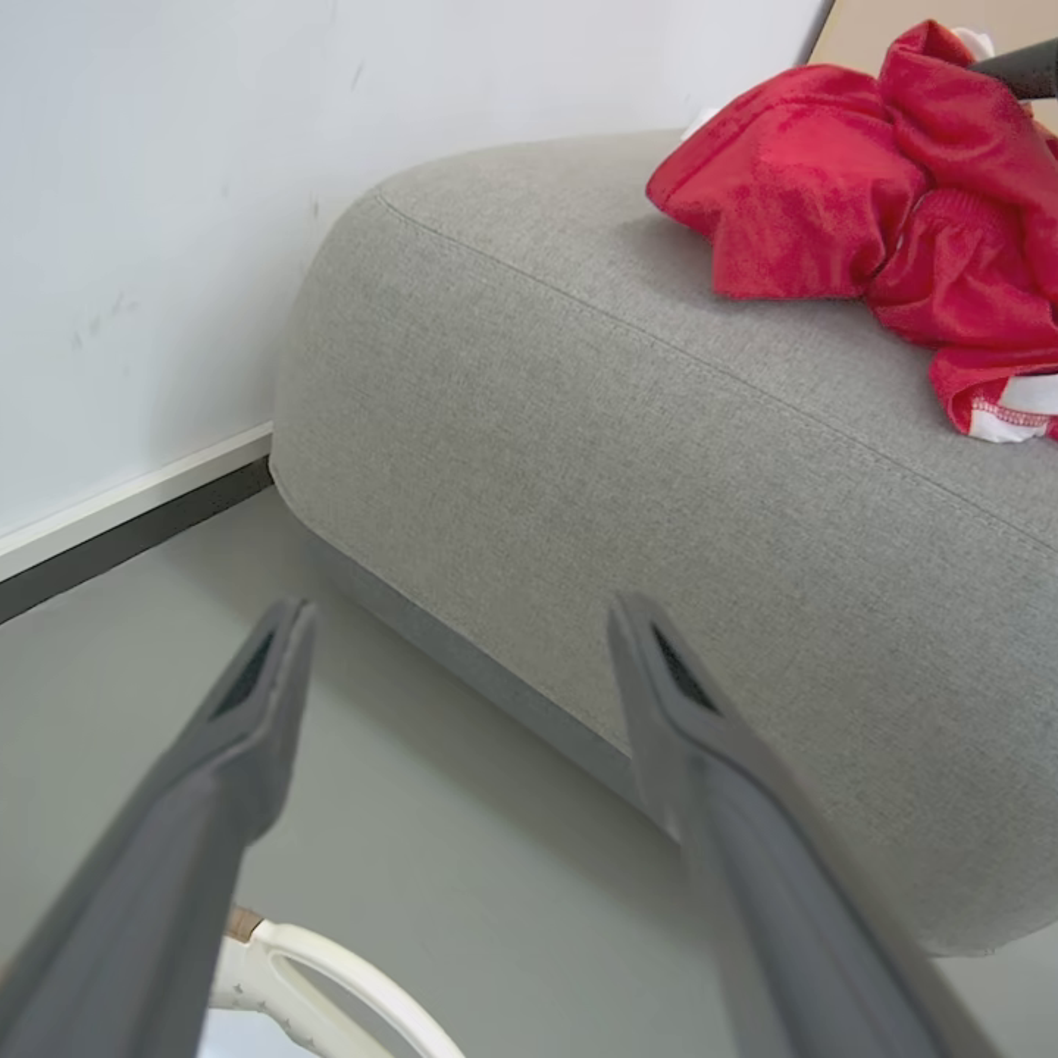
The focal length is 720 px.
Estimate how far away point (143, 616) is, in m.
0.55
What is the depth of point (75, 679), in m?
0.50
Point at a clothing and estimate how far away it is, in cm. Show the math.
Pixel: (914, 252)
Edges: (786, 72), (1042, 436)
Size in pixels = √((1042 − 786)² + (436 − 72)²) = 445 px
Physical size ≈ 20.3 cm
Depth = focal length × physical size ÷ size in pixels = 720 × 20.3 ÷ 445 = 32.8 cm
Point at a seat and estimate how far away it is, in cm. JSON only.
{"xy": [681, 485], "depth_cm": 34.4}
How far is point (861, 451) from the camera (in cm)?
31.7
